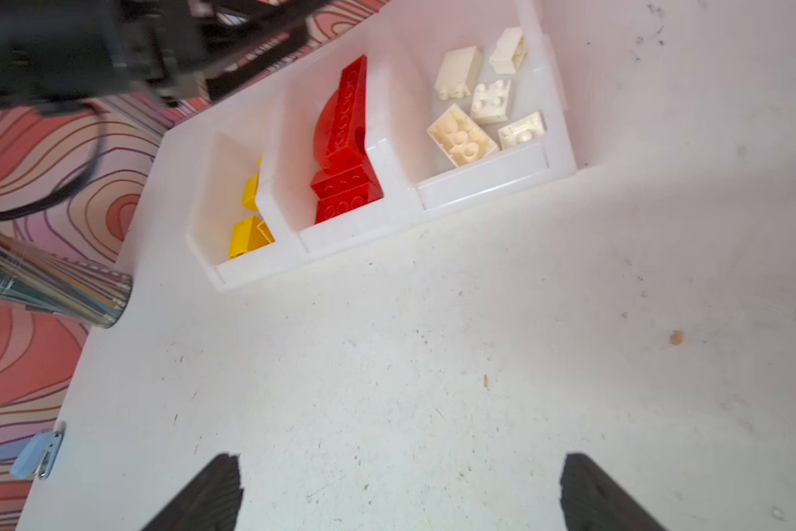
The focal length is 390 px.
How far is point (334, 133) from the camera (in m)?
0.36
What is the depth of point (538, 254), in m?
0.27
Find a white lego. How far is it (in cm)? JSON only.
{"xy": [458, 135], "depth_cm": 31.6}
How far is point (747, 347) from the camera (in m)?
0.19
